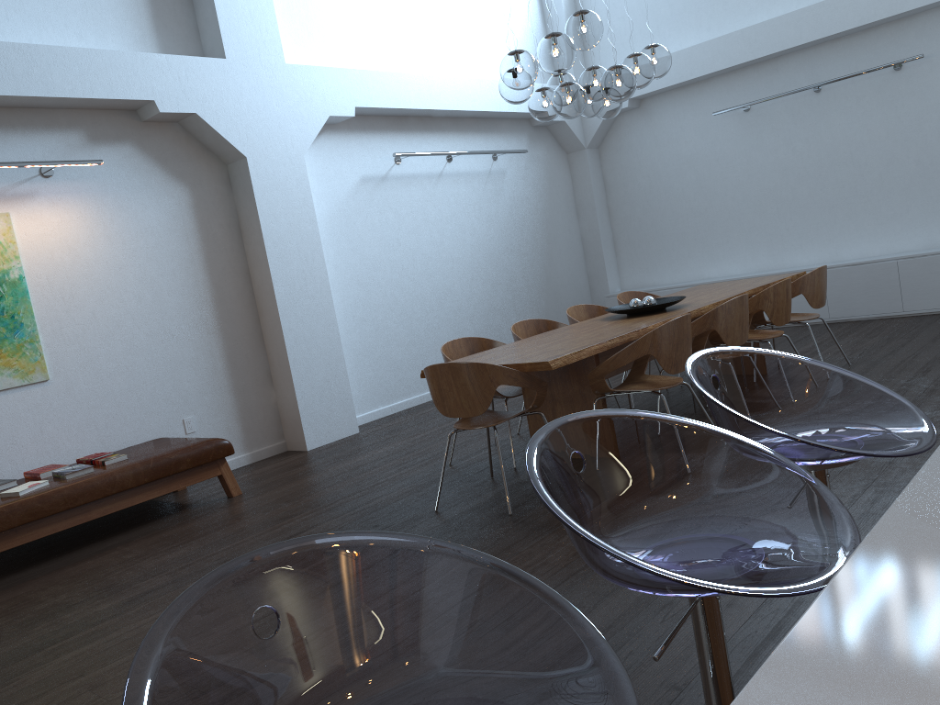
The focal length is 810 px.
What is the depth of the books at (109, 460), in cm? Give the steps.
Endpoints: (93, 465), (126, 454)
Real span ≈ 23.8 cm
Span in pixels = sqrt((126 - 93)^2 + (465 - 454)^2) = 35 px
Distance from the camera = focal length * real span / span in pixels = 810 * 23.8 / 35 = 550.8 cm
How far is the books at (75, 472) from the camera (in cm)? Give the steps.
Endpoints: (53, 478), (92, 465)
Real span ≈ 26.7 cm
Span in pixels = sqrt((92 - 53)^2 + (478 - 465)^2) = 41 px
Distance from the camera = focal length * real span / span in pixels = 810 * 26.7 / 41 = 527.5 cm
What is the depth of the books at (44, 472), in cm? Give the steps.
Endpoints: (24, 477), (71, 463)
Real span ≈ 33.3 cm
Span in pixels = sqrt((71 - 24)^2 + (477 - 463)^2) = 49 px
Distance from the camera = focal length * real span / span in pixels = 810 * 33.3 / 49 = 550.5 cm
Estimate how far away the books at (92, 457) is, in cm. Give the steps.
Endpoints: (77, 463), (113, 452)
Real span ≈ 26.4 cm
Span in pixels = sqrt((113 - 77)^2 + (463 - 452)^2) = 38 px
Distance from the camera = focal length * real span / span in pixels = 810 * 26.4 / 38 = 562.7 cm
